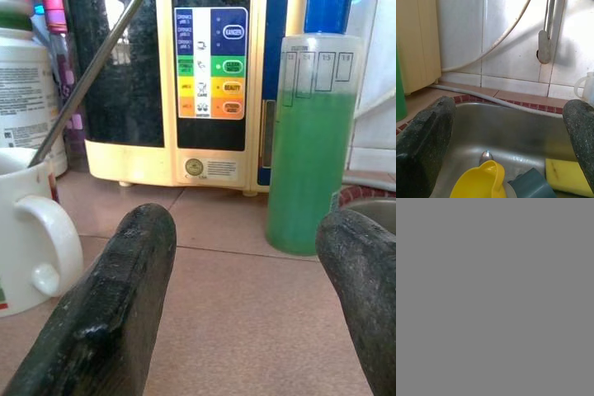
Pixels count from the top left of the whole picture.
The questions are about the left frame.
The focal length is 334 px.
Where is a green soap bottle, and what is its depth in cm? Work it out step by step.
Position in the image: (310, 140)
Edges: (275, 123), (351, 130)
Size in pixels = √((351 − 275)² + (130 − 123)²) = 76 px
True size ≈ 5.6 cm
Distance = focal length × true size / size in pixels = 334 × 5.6 / 76 = 24.6 cm
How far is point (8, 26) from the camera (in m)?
0.358
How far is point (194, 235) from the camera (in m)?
0.309
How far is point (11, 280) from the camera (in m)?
0.201
